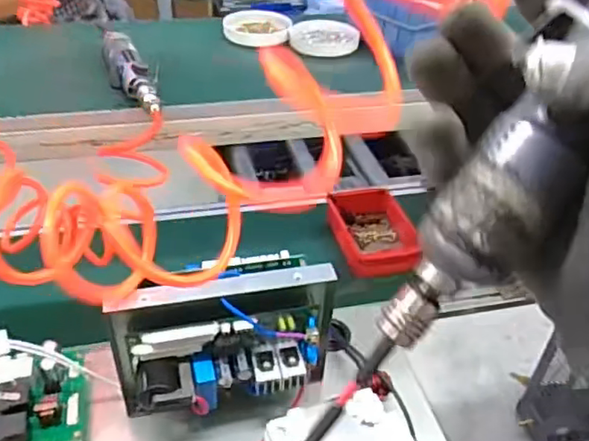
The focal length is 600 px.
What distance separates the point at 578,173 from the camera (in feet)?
0.72

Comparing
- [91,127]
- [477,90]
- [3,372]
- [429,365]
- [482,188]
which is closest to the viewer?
[482,188]

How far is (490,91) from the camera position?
246mm

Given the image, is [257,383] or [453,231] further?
[257,383]

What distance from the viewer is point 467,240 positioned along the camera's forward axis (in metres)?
0.22

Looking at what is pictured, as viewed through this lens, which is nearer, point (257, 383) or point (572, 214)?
point (572, 214)

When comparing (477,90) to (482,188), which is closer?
(482,188)

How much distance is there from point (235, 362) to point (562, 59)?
0.36 metres

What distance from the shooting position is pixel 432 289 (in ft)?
0.78

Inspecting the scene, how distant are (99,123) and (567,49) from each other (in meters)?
0.60

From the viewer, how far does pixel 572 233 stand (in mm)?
224

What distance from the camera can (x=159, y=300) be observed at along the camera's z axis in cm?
45.0

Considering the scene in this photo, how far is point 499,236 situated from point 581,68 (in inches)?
2.49

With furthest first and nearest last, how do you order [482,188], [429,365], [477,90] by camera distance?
[429,365], [477,90], [482,188]

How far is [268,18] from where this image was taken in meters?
0.95

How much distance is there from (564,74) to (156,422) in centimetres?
46.1

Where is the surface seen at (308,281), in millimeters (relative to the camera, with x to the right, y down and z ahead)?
(11, 48, 472)

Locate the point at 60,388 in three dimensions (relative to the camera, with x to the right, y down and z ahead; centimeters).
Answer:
(-20.2, 14.6, 51.5)

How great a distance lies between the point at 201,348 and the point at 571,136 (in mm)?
343

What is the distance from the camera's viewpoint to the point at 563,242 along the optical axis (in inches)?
8.90

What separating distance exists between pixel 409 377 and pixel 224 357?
0.580 ft

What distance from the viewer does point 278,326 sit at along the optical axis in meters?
0.48

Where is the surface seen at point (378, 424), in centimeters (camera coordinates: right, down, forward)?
(5.5, 13.3, 38.9)
